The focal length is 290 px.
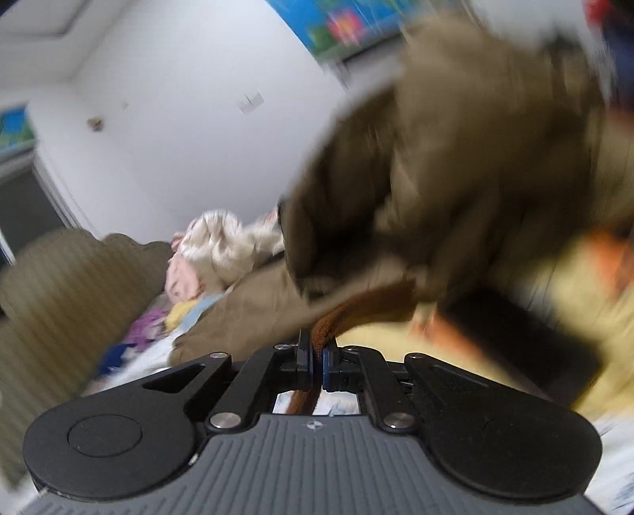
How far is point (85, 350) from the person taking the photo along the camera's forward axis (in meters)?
1.152

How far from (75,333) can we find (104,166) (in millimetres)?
1339

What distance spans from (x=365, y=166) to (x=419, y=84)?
107 mm

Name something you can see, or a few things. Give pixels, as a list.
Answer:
- brown garment [364,309]

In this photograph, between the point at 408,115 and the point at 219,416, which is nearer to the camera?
the point at 219,416

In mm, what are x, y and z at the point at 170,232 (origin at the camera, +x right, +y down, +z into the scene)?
(-1141, -270, 2164)

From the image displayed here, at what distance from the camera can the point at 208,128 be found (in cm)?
182.4

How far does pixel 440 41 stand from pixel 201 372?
0.924 feet

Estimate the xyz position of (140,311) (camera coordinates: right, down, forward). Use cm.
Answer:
(-106.7, 28.1, 157.9)

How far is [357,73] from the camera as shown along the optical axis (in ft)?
5.061

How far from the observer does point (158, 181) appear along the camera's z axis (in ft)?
6.734

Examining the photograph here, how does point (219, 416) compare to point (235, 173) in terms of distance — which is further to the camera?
point (235, 173)

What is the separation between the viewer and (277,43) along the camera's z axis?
1487 millimetres

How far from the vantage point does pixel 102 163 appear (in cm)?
175.9

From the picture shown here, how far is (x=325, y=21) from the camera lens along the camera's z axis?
4.504ft

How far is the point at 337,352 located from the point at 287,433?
0.170 feet

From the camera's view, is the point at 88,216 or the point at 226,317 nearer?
the point at 226,317

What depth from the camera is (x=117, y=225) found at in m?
1.717
